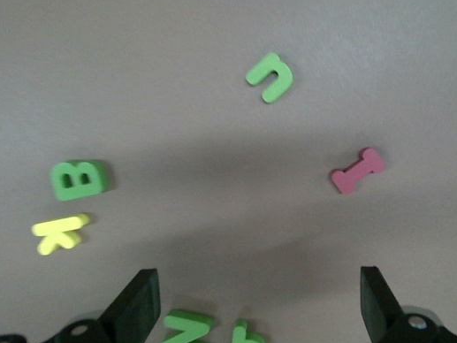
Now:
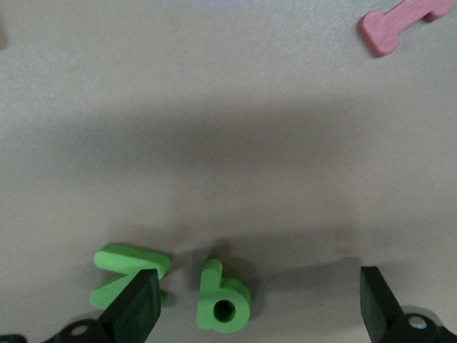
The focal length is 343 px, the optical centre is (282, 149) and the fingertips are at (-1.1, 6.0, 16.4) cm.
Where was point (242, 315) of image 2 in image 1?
out of view
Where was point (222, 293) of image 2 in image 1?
out of view
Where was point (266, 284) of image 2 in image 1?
[277, 336]
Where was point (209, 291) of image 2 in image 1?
[238, 342]
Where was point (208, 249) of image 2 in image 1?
[237, 312]
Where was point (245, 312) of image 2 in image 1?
out of view
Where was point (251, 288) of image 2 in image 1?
[266, 339]
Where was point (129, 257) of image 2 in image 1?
[185, 319]
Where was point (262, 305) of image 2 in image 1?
out of view
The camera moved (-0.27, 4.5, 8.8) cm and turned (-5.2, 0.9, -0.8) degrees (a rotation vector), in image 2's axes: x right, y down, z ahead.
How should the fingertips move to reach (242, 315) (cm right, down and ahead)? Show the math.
Same point in image 1: out of view, so can't triangulate
Depth by eye ≈ 15.4 cm
Right of the camera = (x - centre x) * depth / focal length = (242 - 282) * 15.4 / 343 = -1.8 cm
Down from the camera = (y - centre y) * depth / focal length = (315 - 149) * 15.4 / 343 = 7.5 cm
Offset = (right, down, depth) - fingertips = (-1.8, 7.5, 15.4) - (-1.1, 6.0, 16.4) = (-0.7, 1.5, -1.0) cm
Would closing now pinch that exact spot? maybe
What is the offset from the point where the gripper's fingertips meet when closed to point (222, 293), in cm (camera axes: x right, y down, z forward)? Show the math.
Same point in image 1: out of view, so can't triangulate
Depth by eye ≈ 15.2 cm
Right of the camera = (x - centre x) * depth / focal length = (222 - 282) * 15.2 / 343 = -2.7 cm
Down from the camera = (y - centre y) * depth / focal length = (293 - 149) * 15.2 / 343 = 6.4 cm
Offset = (right, down, depth) - fingertips = (-2.7, 6.4, 15.2) - (-1.1, 6.0, 16.4) = (-1.6, 0.4, -1.2) cm
Would closing now pinch that exact spot? yes
